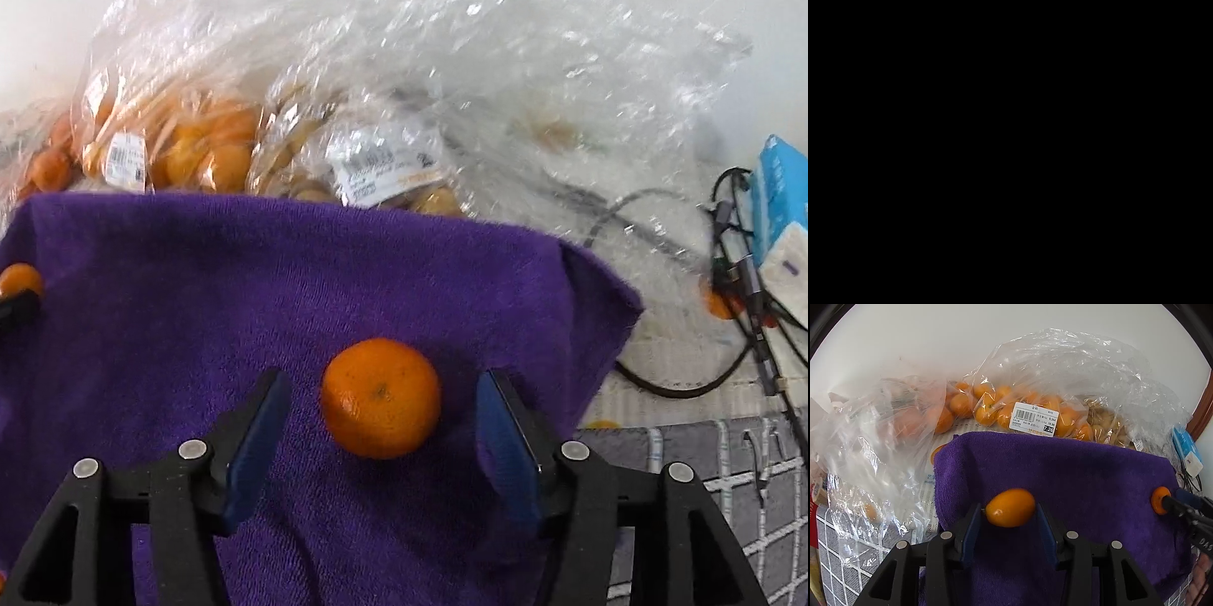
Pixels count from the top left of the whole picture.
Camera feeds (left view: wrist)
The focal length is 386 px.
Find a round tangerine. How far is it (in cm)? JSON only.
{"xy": [380, 398], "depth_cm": 11.3}
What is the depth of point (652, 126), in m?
0.165
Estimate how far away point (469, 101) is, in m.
0.175
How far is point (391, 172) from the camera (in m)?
0.169
